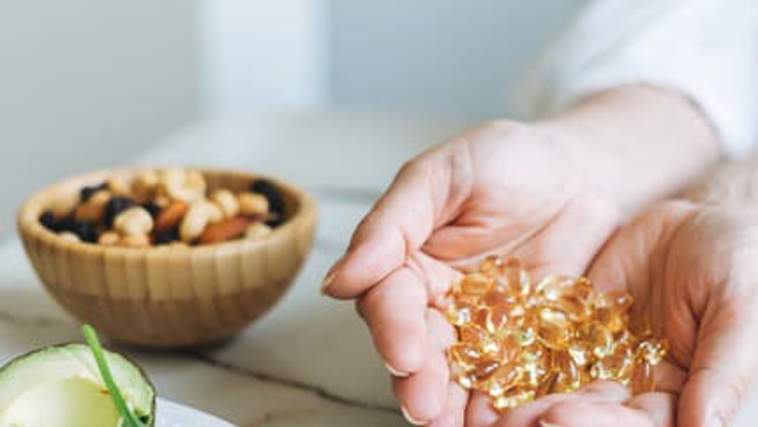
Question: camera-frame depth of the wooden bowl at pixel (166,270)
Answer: about 81.5 cm

